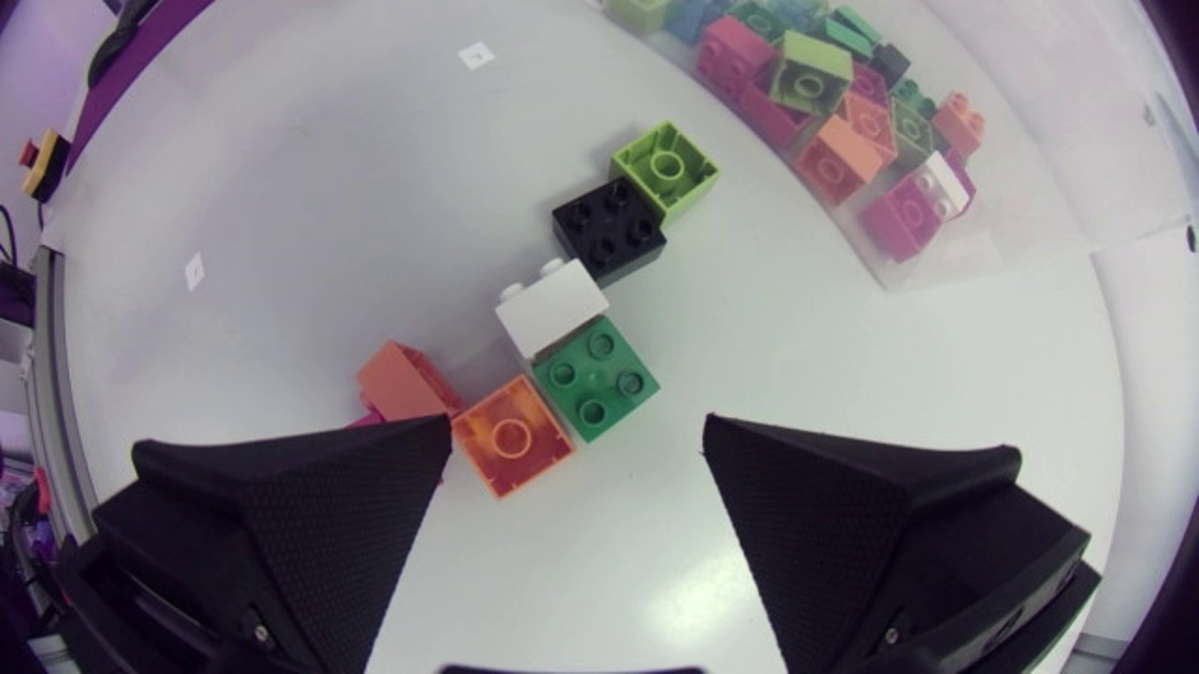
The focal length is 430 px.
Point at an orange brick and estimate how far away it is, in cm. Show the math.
Location: (510, 435)
Edges: (484, 397), (537, 475)
Span in pixels = √((537 - 484)² + (475 - 397)²) = 94 px
Actual span ≈ 3.1 cm
Distance = focal length × actual span / span in pixels = 430 × 3.1 / 94 = 14.2 cm
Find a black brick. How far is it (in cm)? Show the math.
Location: (609, 225)
Edges: (588, 191), (632, 265)
Span in pixels = √((632 - 588)² + (265 - 191)²) = 86 px
Actual span ≈ 3.2 cm
Distance = focal length × actual span / span in pixels = 430 × 3.2 / 86 = 16.0 cm
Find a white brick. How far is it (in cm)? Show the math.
Location: (553, 304)
Edges: (506, 333), (591, 278)
Span in pixels = √((591 - 506)² + (333 - 278)²) = 101 px
Actual span ≈ 3.2 cm
Distance = focal length × actual span / span in pixels = 430 × 3.2 / 101 = 13.6 cm
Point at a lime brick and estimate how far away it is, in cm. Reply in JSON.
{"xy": [666, 165], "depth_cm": 16.2}
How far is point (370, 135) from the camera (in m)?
0.181
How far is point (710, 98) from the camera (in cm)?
18.9
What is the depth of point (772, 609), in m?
0.064
